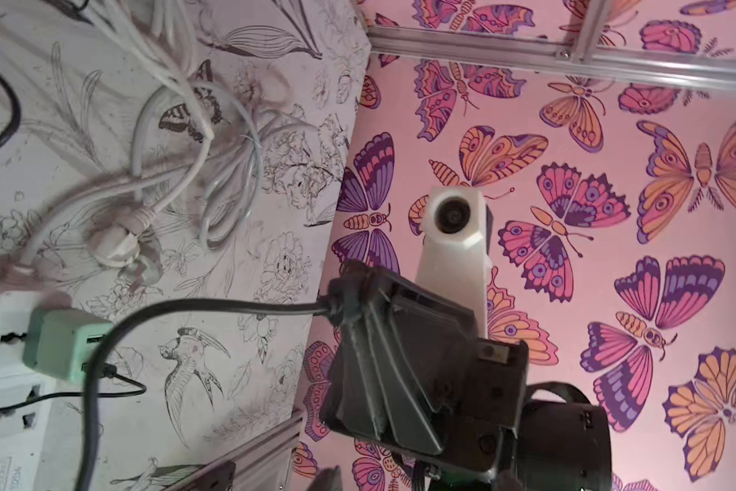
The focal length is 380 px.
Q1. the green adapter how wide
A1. 0.049 metres.

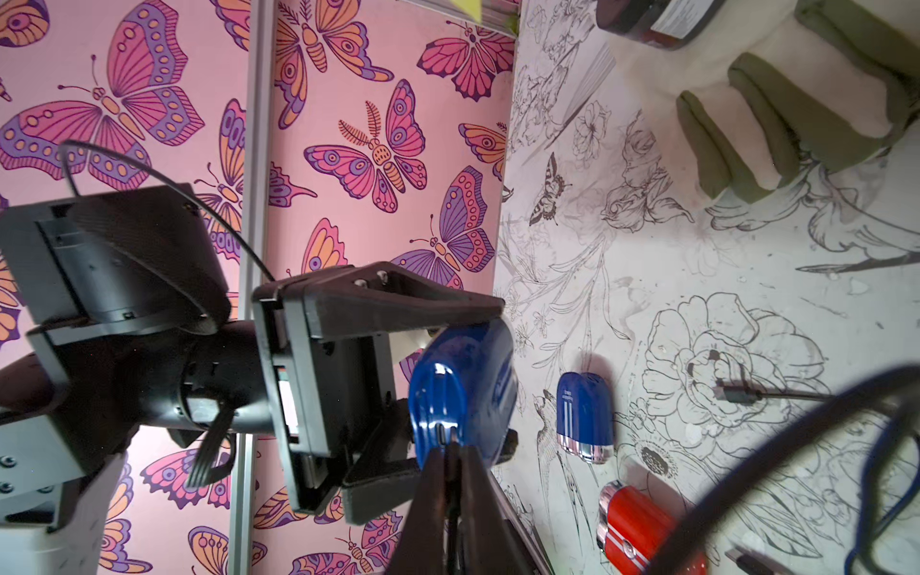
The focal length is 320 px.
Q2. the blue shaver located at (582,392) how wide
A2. 0.048 metres.

